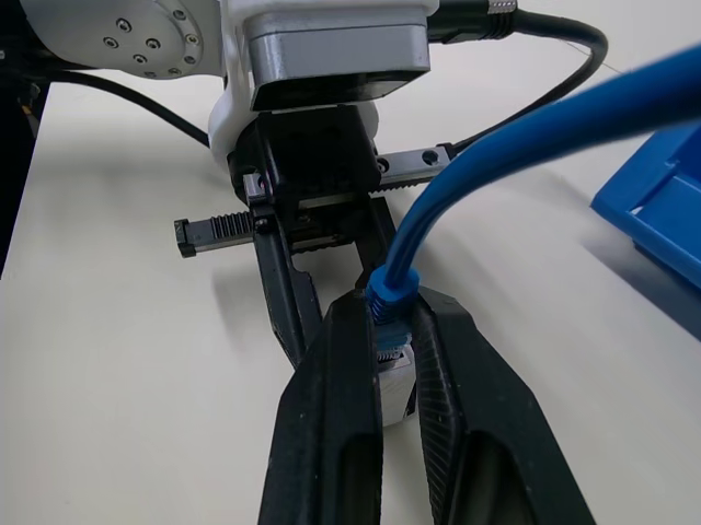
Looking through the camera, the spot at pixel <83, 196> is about 0.231 meters away.
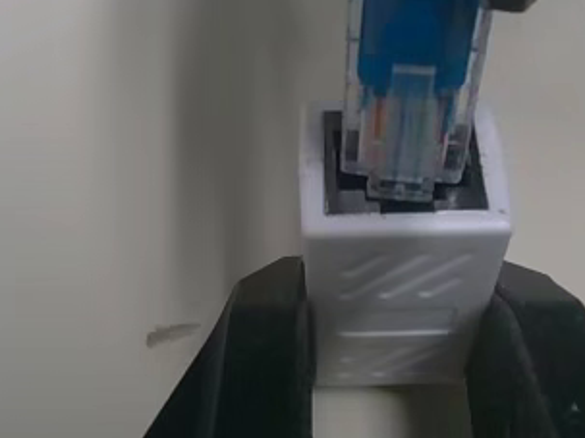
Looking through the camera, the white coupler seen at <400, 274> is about 0.079 meters away.
